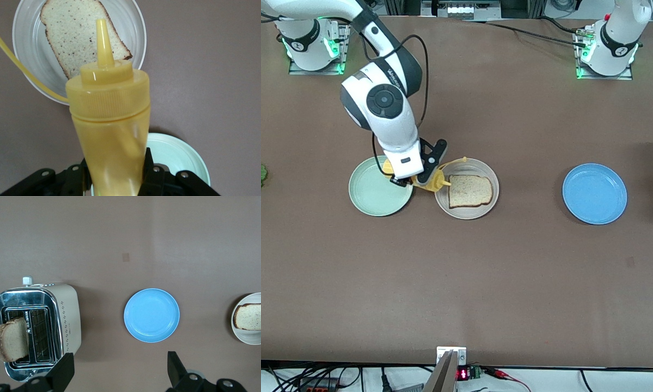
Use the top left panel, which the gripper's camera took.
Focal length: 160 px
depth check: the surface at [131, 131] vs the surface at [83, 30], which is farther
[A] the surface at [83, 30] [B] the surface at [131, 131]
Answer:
[A] the surface at [83, 30]
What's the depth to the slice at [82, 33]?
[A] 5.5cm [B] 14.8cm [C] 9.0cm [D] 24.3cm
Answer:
[D] 24.3cm
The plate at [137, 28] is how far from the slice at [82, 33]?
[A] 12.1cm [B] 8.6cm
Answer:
[B] 8.6cm
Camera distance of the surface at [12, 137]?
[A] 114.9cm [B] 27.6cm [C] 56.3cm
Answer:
[B] 27.6cm
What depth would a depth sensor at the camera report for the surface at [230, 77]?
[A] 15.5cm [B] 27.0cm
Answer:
[B] 27.0cm
